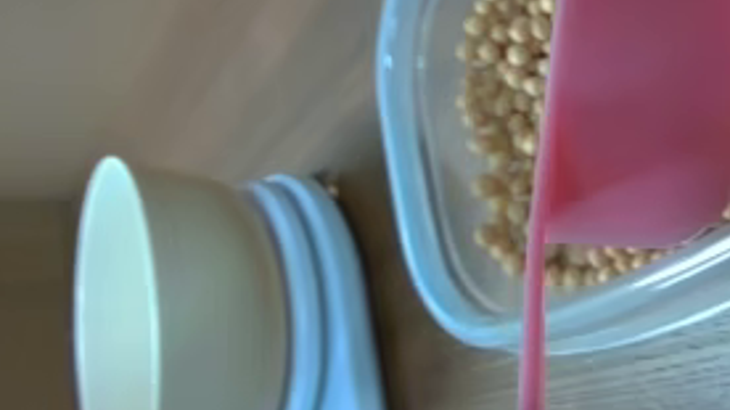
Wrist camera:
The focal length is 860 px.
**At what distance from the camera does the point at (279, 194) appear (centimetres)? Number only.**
43.9

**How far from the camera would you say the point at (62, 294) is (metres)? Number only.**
1.201

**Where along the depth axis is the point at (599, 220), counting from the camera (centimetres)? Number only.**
12.3

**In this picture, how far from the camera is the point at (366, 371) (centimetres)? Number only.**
39.8

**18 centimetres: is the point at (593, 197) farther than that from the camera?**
nope

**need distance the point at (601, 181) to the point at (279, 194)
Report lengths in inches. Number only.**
12.9

